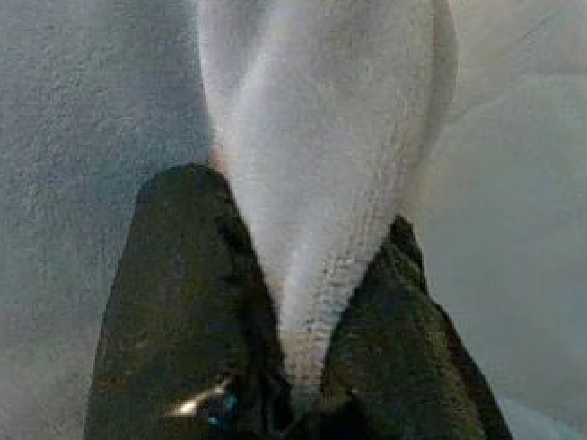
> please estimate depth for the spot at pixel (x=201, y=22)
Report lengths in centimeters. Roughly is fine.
9cm
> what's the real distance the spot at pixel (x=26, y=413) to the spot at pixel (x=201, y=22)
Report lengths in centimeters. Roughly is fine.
5cm
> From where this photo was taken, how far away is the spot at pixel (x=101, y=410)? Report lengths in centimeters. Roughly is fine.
6cm
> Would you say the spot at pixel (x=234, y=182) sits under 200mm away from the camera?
yes
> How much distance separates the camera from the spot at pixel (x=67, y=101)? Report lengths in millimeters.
96mm
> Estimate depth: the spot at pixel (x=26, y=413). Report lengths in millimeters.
79mm
